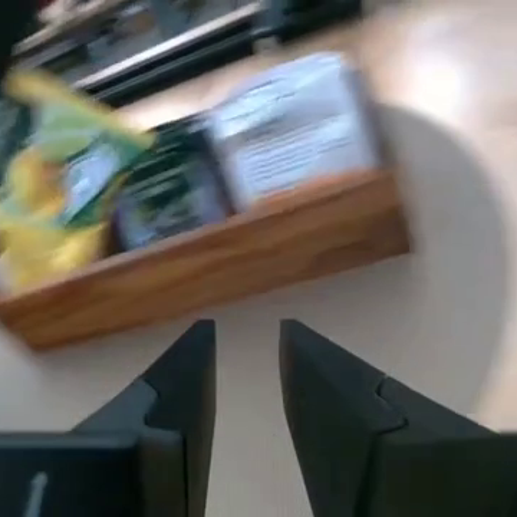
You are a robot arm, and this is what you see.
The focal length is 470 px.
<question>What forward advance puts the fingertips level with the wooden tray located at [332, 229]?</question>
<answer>About 11.1 cm</answer>
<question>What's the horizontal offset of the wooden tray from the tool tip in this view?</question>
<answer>4.8 cm right</answer>
